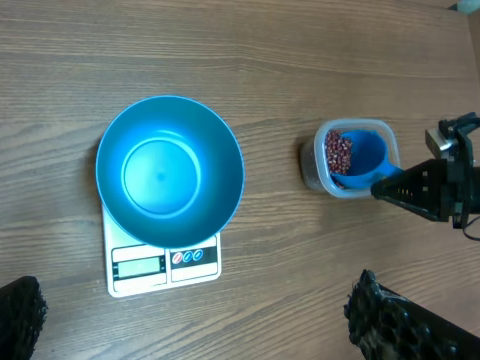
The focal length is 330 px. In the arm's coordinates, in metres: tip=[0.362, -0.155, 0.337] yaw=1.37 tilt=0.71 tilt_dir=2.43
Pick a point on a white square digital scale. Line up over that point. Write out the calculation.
White square digital scale: pixel (147, 269)
Where the gripper would land: (95, 243)
Gap right in the image: about 0.063 m
Gap up in the image: about -0.032 m
Image right, in the arm's axes = (cos(yaw), sin(yaw)) = (cos(1.37), sin(1.37)) = (0.199, 0.980)
Image up, in the arm's axes = (-sin(yaw), cos(yaw)) = (-0.980, 0.199)
Move = gap right * image right + gap up * image up = 0.063 * (0.199, 0.980) + (-0.032) * (-0.980, 0.199) = (0.044, 0.055) m
Goal = tip + move = (0.362, -0.155) + (0.044, 0.055) = (0.406, -0.100) m
Length of the move = sqrt(0.044^2 + 0.055^2) = 0.070 m
Lined up before moving (within 0.02 m)? 0.070 >= 0.02, so no
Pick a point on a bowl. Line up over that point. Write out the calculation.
Bowl: pixel (169, 161)
Where the gripper would land: (95, 243)
Gap right in the image: about 0.082 m
Gap up in the image: about 0.105 m
Image right, in the arm's axes = (cos(yaw), sin(yaw)) = (cos(1.37), sin(1.37)) = (0.199, 0.980)
Image up, in the arm's axes = (-sin(yaw), cos(yaw)) = (-0.980, 0.199)
Move = gap right * image right + gap up * image up = 0.082 * (0.199, 0.980) + 0.105 * (-0.980, 0.199) = (-0.087, 0.101) m
Goal = tip + move = (0.362, -0.155) + (-0.087, 0.101) = (0.275, -0.054) m
Length of the move = sqrt((-0.087)^2 + 0.101^2) = 0.133 m
Lined up before moving (within 0.02 m)? 0.133 >= 0.02, so no
